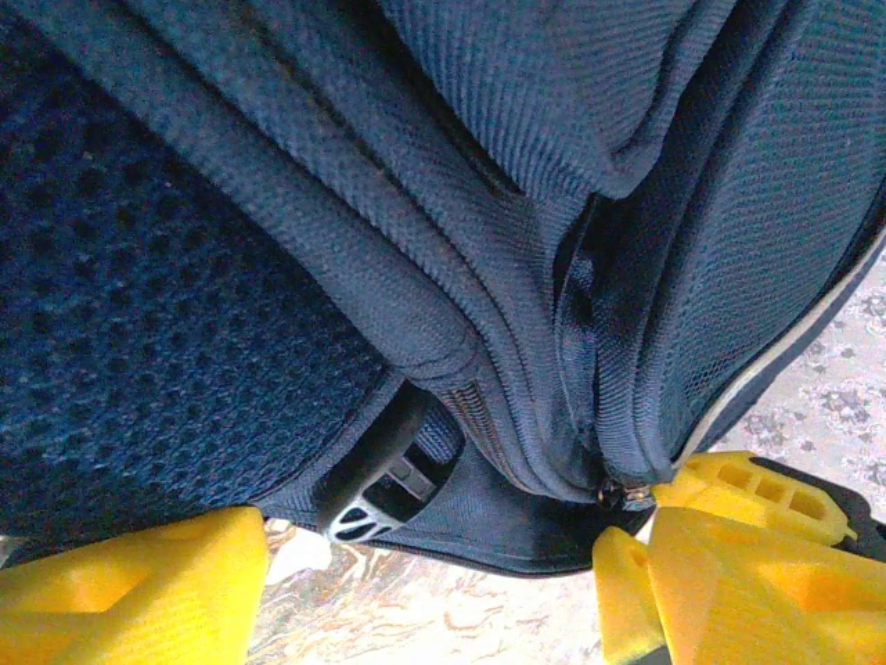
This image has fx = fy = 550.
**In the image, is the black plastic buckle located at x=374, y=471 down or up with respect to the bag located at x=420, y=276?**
Down

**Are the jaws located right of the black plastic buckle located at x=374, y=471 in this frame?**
Yes

